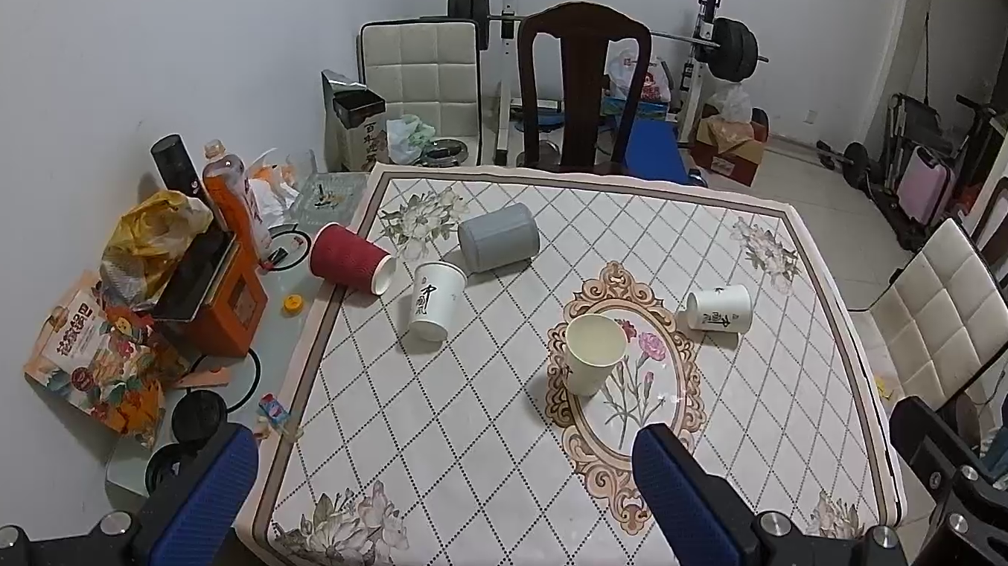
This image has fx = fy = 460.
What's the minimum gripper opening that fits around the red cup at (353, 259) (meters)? about 0.076 m
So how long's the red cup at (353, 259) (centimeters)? about 12.5 cm
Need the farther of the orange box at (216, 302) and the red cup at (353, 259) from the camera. the red cup
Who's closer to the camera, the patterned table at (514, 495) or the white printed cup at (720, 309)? the patterned table
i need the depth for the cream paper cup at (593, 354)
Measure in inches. about 19.4 in
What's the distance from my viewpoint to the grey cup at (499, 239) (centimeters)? about 64.7 cm
